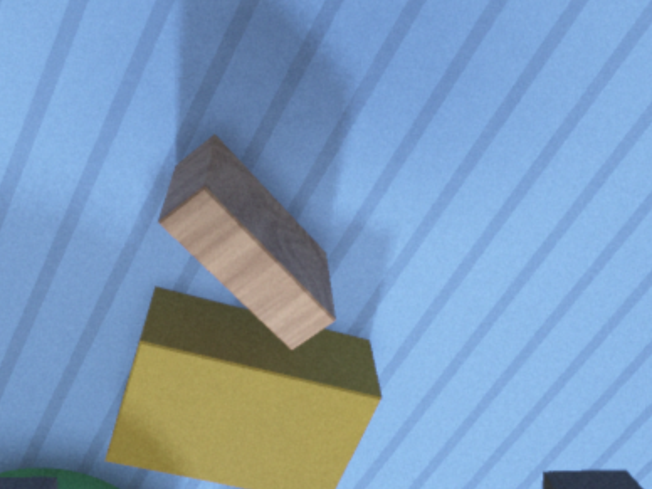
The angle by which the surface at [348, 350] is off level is 90 deg.
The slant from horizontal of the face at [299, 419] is 0 deg.
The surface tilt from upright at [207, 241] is 90 deg.
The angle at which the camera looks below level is 60 deg.
